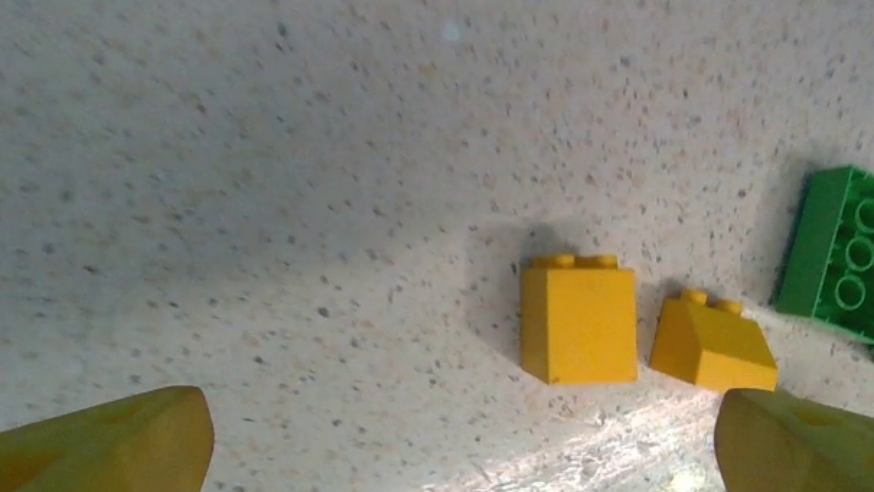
Would the gripper be moving away from the green lego at [845, 253] if it shifted to the right? Answer in JSON.
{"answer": false}

To place the green lego at [845, 253] at the yellow-orange lego at [576, 299], which direction across the image would it travel, left or right? Answer in JSON.
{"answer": "left"}

Is it true that advancing the gripper 59 mm would make its fingertips undershoot the yellow-orange lego at [576, 299]? Answer in JSON.
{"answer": true}

